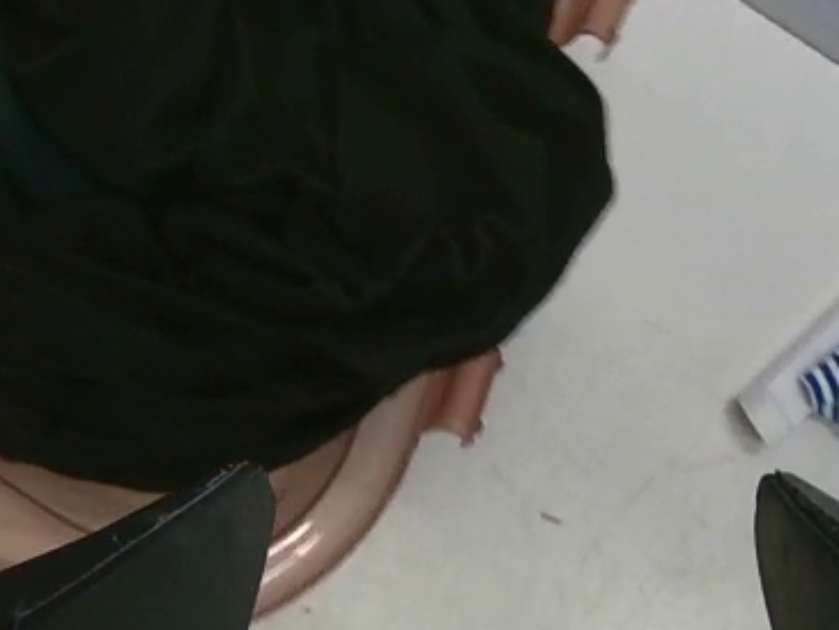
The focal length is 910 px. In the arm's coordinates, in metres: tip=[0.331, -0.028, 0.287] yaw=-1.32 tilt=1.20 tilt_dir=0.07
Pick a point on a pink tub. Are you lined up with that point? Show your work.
Pink tub: at (334, 495)
Spot straight below the gripper: (315, 559)
Offset right in the picture ≈ 0.007 m
Offset up in the picture ≈ 0.023 m
Picture right, in the arm's axes = (cos(yaw), sin(yaw)) = (cos(-1.32), sin(-1.32)) = (0.248, -0.969)
Picture up, in the arm's axes = (-sin(yaw), cos(yaw)) = (0.969, 0.248)
Move = offset right × picture right + offset up × picture up = 0.007 × (0.248, -0.969) + 0.023 × (0.969, 0.248) = (0.024, -0.001) m
Target = tip + move = (0.331, -0.028) + (0.024, -0.001) = (0.355, -0.029) m
Length of the move = √(0.024² + (-0.001)²) = 0.024 m
Lined up (within 0.02 m)? 0.024 ≥ 0.02, so no
